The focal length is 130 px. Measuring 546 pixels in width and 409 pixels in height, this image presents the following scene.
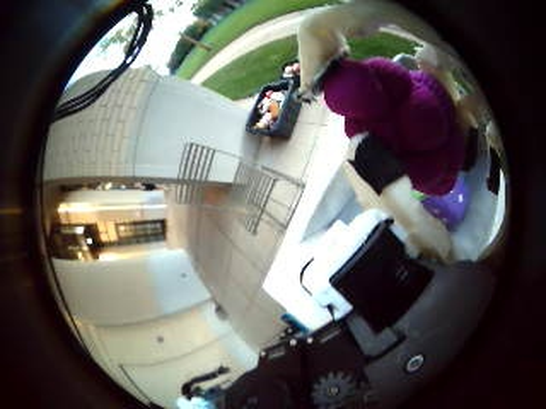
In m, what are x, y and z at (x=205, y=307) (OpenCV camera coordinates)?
(-1.485, 2.419, 2.188)

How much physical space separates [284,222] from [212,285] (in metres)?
2.419

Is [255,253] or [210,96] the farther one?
[255,253]

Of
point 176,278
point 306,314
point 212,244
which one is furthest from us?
point 176,278

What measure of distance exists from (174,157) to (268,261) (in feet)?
4.496

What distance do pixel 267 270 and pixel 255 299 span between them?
0.625 metres

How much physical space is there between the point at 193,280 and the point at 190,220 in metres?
1.582

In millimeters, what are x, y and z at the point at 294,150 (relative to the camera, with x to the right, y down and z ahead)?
(216, -470, 1151)

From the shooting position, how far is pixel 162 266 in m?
2.668

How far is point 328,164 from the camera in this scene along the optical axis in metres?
0.273

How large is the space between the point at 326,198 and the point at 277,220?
115.1 cm

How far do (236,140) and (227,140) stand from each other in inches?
3.74

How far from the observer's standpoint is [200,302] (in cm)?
224.2

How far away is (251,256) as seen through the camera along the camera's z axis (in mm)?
1551

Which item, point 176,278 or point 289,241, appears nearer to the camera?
point 289,241

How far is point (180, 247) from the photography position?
372.0 centimetres

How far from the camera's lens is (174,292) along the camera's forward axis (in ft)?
7.178

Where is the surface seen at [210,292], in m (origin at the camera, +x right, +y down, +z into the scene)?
(-1.406, 2.127, 2.448)

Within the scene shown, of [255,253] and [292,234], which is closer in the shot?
[292,234]

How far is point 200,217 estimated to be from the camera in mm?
2472

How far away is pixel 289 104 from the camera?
0.946 meters

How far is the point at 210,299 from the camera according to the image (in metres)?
2.428

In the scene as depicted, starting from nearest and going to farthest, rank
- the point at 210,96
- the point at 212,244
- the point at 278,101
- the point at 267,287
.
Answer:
1. the point at 267,287
2. the point at 210,96
3. the point at 278,101
4. the point at 212,244
